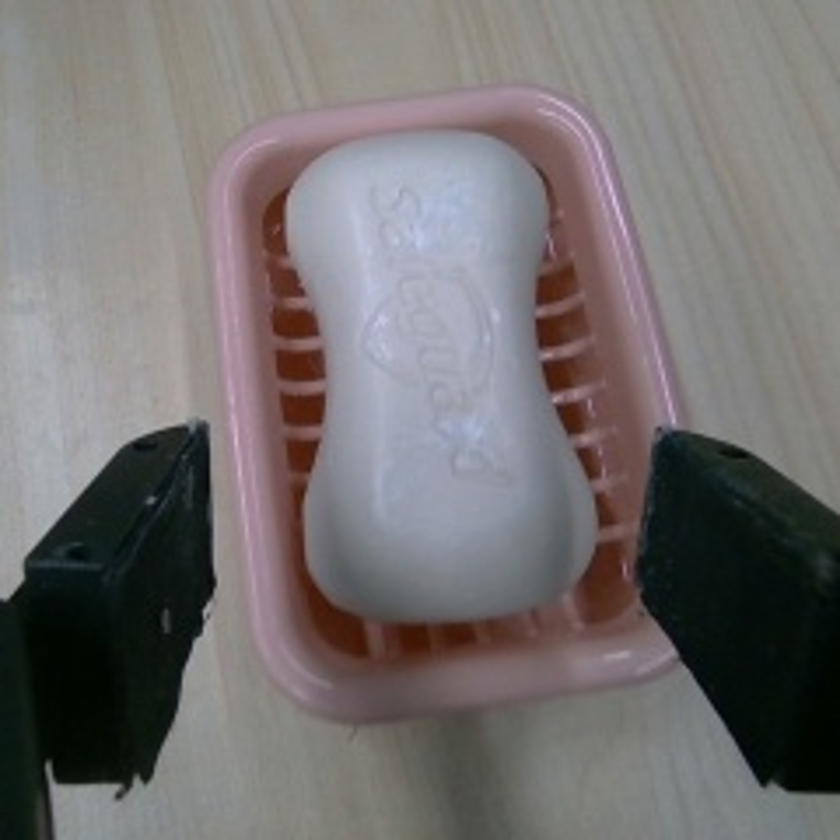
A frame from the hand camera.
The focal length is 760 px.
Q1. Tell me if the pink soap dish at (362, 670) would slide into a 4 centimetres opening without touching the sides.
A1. No.

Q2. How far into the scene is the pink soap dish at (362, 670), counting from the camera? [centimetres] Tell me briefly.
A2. Measured from the camera, the pink soap dish at (362, 670) is 13.3 centimetres away.

